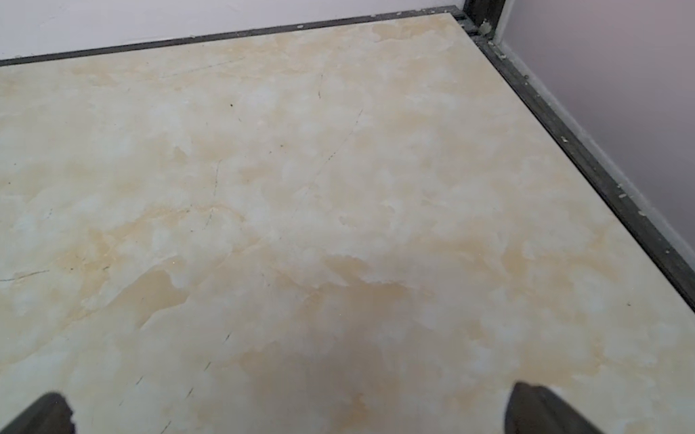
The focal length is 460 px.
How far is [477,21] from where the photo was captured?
0.501 metres

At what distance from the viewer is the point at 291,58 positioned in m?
0.413

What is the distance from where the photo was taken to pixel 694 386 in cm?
26.2

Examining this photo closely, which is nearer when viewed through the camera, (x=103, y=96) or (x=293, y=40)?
(x=103, y=96)

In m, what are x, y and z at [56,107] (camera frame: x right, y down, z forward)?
(-0.245, -0.086, 0.350)

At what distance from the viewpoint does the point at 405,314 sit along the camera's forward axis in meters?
0.268

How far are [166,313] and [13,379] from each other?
0.079 metres

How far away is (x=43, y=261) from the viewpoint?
10.39 inches

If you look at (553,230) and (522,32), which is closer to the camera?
(553,230)

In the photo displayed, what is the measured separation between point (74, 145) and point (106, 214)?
8.0cm

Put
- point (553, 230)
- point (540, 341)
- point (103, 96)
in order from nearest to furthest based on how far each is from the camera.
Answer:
point (540, 341), point (553, 230), point (103, 96)

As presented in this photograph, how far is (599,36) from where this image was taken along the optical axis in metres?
0.392

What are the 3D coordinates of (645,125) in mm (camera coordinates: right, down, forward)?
(224, -68, 372)

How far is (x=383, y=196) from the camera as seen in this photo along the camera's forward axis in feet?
1.049

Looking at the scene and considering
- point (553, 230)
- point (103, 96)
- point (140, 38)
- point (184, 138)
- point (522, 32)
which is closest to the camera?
point (553, 230)

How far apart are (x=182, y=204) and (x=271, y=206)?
0.061 metres

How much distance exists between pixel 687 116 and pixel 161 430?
38.1 cm

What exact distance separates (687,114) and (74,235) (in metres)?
0.422

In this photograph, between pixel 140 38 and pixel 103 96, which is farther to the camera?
pixel 140 38

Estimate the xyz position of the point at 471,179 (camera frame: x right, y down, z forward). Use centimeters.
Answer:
(8.5, -2.8, 33.6)

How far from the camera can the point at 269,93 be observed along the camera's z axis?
1.249 ft

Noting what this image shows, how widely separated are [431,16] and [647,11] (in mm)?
189

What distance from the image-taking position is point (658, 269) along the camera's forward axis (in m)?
0.304
